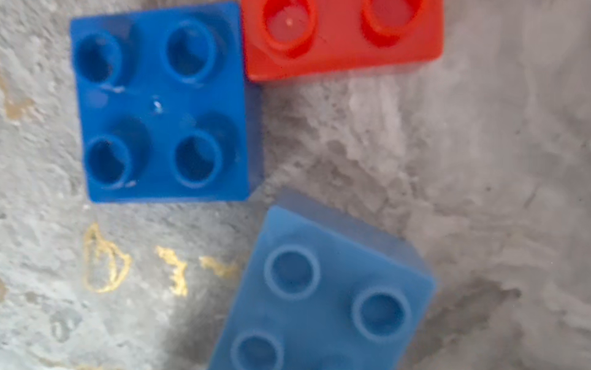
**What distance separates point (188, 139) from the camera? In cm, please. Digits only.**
7.0

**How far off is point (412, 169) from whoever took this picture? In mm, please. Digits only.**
88

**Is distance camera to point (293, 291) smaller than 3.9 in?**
Yes.

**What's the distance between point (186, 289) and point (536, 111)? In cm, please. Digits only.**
8.2

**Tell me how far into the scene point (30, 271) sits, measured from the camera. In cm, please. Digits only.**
9.9

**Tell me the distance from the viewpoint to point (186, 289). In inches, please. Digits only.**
3.8

